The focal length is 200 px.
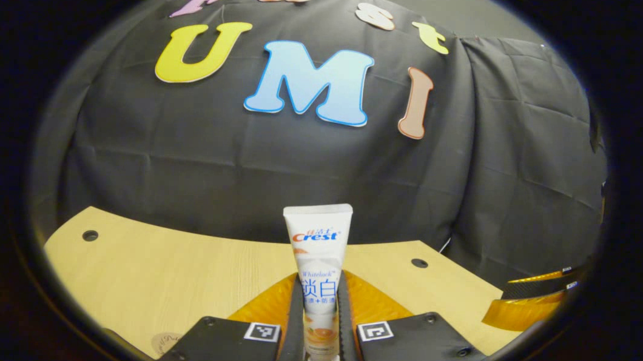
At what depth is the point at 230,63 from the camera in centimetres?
50.9

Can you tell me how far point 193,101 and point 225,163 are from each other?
0.281 metres

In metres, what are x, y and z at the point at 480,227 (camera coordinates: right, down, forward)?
(0.733, 0.240, 0.645)

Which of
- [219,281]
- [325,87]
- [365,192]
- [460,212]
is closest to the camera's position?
[219,281]

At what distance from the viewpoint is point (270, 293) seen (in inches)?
3.74

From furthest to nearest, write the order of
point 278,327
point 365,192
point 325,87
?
1. point 365,192
2. point 325,87
3. point 278,327

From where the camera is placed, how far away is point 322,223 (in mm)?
100

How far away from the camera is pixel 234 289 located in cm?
27.9

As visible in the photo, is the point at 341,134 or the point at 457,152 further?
the point at 457,152

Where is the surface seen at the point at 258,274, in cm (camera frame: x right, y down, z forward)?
(-13.2, 22.5, 34.8)

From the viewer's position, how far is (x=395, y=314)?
0.070 metres

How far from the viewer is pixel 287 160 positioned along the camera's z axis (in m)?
0.604

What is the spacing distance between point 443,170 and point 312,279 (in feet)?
2.815

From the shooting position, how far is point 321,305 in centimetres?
10.0

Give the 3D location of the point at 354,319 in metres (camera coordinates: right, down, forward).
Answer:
(0.016, 0.076, 0.069)

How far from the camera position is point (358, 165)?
0.655 meters

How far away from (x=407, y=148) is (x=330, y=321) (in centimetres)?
71.9

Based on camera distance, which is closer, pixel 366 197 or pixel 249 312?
pixel 249 312

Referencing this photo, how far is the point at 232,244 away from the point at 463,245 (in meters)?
0.985

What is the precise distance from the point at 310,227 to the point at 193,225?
2.091 ft

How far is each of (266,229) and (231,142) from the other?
34.9 cm

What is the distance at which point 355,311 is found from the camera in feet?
0.252

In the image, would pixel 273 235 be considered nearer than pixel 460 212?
Yes
